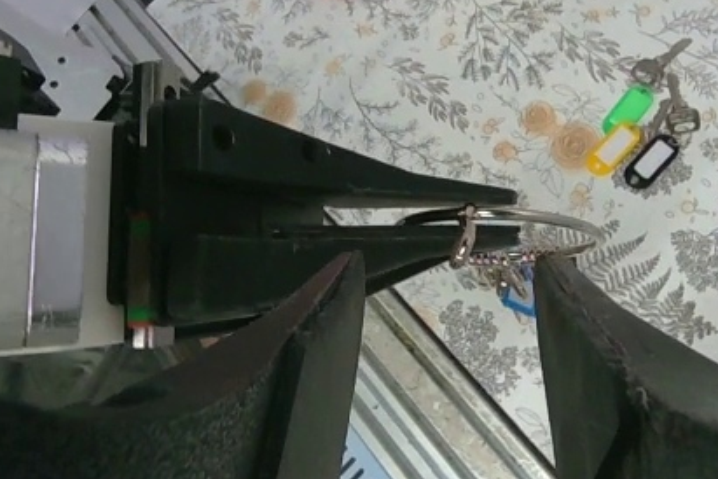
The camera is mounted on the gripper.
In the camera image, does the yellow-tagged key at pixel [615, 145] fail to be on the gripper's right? no
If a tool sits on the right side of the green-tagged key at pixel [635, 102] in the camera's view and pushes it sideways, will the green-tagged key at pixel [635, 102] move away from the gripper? no
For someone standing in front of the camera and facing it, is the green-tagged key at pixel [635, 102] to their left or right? left
